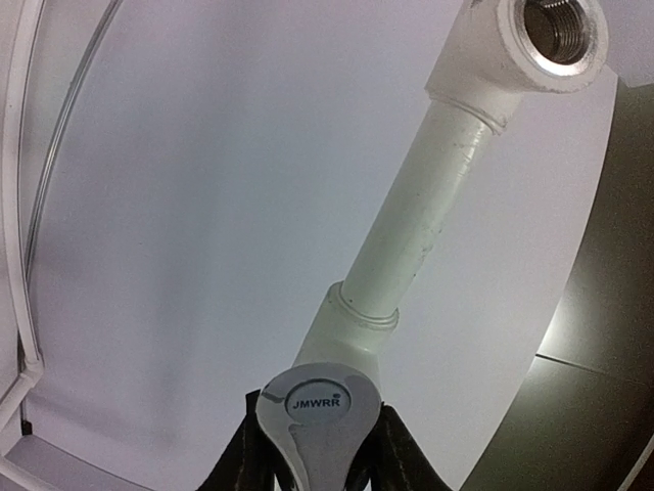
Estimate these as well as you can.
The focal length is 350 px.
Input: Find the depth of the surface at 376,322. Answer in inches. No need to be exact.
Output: About 6 inches
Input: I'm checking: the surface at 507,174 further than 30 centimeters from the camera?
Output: Yes
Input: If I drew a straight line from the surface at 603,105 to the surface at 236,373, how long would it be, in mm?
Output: About 882 millimeters
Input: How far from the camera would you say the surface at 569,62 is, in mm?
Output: About 69 millimeters
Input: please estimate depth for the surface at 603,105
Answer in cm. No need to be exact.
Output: About 53 centimeters
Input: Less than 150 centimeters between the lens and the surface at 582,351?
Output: Yes
